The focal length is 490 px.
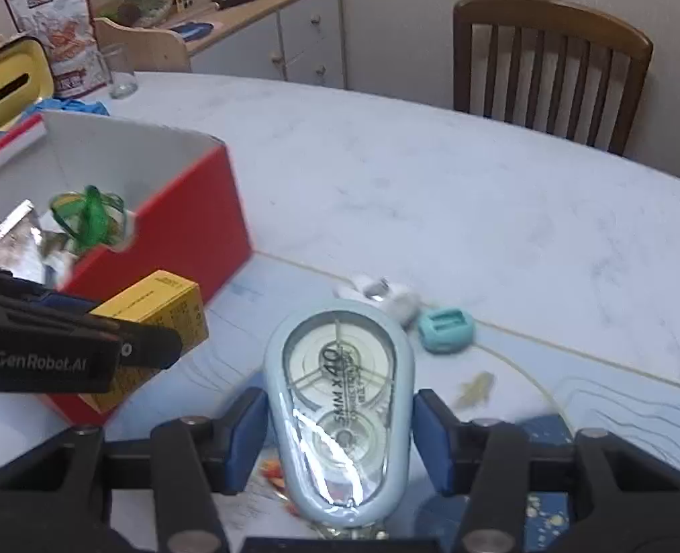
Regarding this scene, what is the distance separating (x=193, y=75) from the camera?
2.399 ft

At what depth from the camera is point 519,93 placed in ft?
3.57

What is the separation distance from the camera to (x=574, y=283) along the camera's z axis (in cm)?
37.3

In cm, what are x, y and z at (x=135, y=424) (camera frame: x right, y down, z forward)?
(-13.9, 10.0, 31.0)

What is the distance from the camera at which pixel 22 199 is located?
46.2cm

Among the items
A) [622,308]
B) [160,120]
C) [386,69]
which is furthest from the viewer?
[386,69]

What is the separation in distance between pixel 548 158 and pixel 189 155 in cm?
36.6

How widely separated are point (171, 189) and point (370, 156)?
25.8 cm

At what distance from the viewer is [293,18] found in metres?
1.00

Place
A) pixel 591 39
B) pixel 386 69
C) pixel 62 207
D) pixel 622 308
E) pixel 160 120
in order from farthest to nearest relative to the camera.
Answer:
pixel 386 69 > pixel 591 39 > pixel 160 120 > pixel 62 207 > pixel 622 308

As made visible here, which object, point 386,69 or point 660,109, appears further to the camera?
point 386,69

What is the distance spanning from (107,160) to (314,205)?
0.21 metres

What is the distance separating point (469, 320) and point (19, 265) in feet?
1.24

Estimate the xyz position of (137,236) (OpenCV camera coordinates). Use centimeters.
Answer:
(-12.7, -2.5, 29.6)

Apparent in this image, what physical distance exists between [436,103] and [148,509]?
1.22 meters

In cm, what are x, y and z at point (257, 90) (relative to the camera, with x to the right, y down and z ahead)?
(-11.5, -26.0, 66.0)

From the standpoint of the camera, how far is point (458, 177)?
481mm

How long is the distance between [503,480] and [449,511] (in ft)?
0.70

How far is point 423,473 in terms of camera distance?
0.907ft

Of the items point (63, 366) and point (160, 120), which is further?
point (160, 120)

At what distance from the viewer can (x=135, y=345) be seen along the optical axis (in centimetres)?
16.6

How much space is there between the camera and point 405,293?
0.35 meters

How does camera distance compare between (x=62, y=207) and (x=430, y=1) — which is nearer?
(x=62, y=207)
